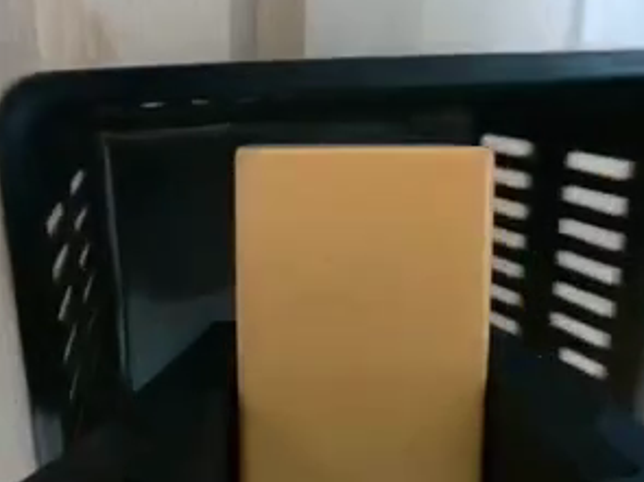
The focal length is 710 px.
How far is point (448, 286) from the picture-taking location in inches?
3.01

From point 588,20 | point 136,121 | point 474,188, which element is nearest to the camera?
point 474,188

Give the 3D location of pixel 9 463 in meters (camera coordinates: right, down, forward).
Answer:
(-0.071, 0.050, 0.155)

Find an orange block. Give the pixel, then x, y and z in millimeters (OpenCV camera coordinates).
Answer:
[361, 334], at (4, 10, 78)

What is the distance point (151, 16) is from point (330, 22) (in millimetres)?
39

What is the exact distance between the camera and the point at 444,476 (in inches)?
3.19

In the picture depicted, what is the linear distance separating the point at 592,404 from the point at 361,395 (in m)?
0.025

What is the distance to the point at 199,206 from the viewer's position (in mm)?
153

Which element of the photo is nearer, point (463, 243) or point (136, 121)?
point (463, 243)

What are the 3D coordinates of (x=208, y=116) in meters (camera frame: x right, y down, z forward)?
(-0.024, -0.026, 0.145)

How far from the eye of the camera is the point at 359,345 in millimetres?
78

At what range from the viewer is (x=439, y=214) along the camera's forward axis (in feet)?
0.243

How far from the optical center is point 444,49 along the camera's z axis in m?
0.165

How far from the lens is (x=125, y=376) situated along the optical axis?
0.157m

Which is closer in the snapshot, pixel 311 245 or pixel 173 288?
pixel 311 245

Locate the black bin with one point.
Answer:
(590,206)

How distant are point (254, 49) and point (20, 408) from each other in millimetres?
94

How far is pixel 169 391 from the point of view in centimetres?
7.9

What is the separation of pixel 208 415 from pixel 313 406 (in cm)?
1.2
